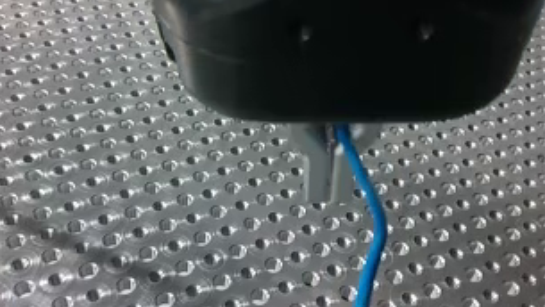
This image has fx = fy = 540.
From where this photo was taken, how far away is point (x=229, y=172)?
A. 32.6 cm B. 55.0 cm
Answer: A
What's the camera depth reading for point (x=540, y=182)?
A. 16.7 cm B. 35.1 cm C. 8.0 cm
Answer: B
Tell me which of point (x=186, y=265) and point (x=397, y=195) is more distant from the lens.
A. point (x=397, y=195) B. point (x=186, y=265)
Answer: A
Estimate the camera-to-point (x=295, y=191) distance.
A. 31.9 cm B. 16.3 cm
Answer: A
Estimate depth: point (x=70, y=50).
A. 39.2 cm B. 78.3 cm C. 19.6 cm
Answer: A
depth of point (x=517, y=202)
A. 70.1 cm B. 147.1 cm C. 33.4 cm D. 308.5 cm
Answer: C
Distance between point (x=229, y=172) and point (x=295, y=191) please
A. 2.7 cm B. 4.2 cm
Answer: B
